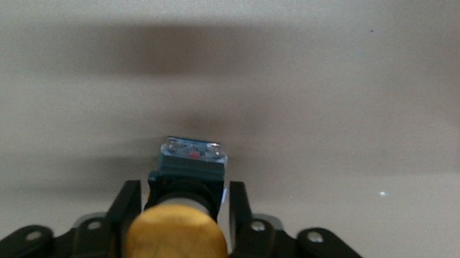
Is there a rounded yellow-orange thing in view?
Yes, at the bottom.

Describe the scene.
Black jointed gripper parts reach in from the bottom edge, on either side of a rounded yellow-orange piece and a dark part with a clear, shiny top. Behind them is a mostly bare greyish surface with soft, blurry darker bands and a small bright spot on the right.

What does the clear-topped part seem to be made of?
Probably plastic

